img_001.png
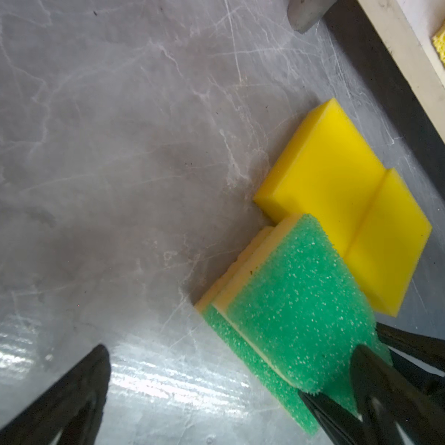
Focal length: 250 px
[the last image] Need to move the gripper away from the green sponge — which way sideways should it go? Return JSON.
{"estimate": "left"}
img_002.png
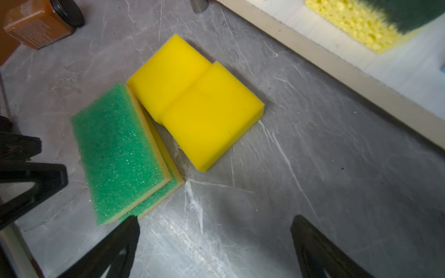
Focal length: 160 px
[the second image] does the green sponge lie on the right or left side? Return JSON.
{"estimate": "left"}
